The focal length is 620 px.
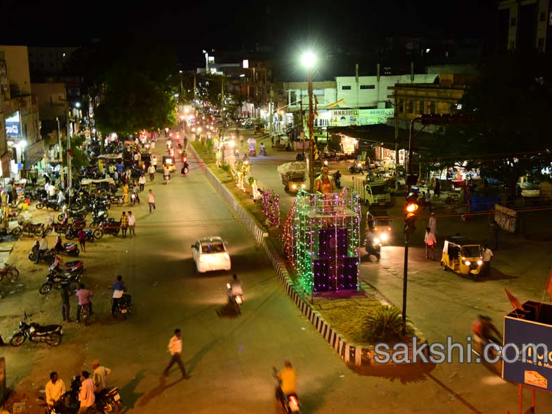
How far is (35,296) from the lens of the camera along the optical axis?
20763 millimetres

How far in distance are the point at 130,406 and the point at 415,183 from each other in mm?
9547

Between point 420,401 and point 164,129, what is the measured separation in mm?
59361

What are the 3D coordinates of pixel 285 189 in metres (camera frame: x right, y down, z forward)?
(0.63, -1.19, 41.78)

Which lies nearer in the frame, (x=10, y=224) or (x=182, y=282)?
(x=182, y=282)

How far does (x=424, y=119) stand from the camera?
19323 mm

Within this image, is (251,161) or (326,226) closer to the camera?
(326,226)

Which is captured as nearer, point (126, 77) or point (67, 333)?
point (67, 333)

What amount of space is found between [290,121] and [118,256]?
54171 mm

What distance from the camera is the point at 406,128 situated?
53431mm

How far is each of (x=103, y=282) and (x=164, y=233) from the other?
25.7 ft

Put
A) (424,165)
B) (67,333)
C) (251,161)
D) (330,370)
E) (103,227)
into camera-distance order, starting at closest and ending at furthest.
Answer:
1. (330,370)
2. (67,333)
3. (103,227)
4. (424,165)
5. (251,161)

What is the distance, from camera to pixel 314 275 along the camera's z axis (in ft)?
63.5

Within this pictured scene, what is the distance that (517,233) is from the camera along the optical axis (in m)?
28.4

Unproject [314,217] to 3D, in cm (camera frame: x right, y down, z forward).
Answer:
(120, 31, 1924)

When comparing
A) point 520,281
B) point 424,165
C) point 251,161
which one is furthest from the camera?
point 251,161

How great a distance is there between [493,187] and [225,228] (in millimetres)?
16253

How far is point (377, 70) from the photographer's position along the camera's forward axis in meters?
68.5

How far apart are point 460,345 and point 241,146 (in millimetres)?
56418

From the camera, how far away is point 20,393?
13784 millimetres

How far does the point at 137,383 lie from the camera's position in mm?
14204

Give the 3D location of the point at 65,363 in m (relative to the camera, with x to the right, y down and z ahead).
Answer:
(-5.25, 3.90, 15.38)

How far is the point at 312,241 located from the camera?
19.6 metres
